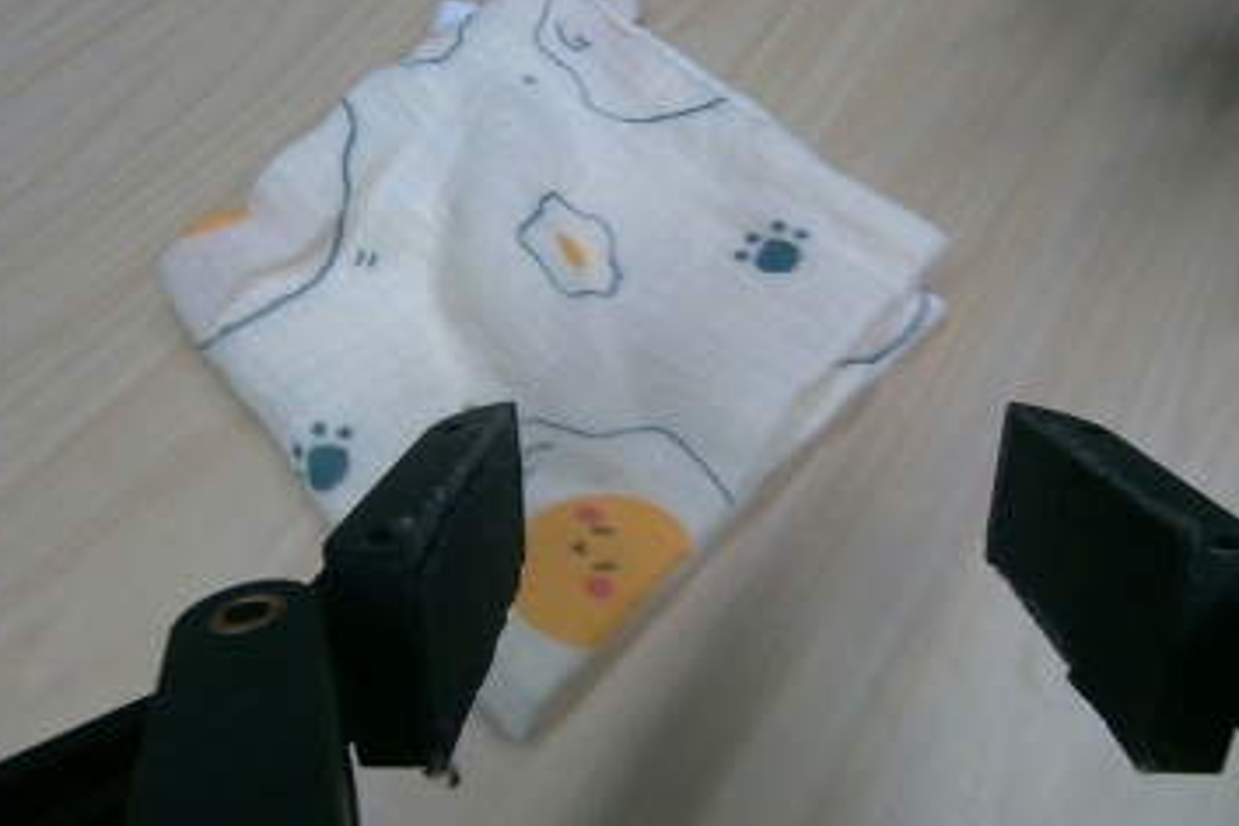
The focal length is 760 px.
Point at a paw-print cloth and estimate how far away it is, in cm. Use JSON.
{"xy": [551, 236], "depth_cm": 18.7}
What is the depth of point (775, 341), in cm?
17.8
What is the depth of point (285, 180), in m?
0.187
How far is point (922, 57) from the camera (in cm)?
24.1
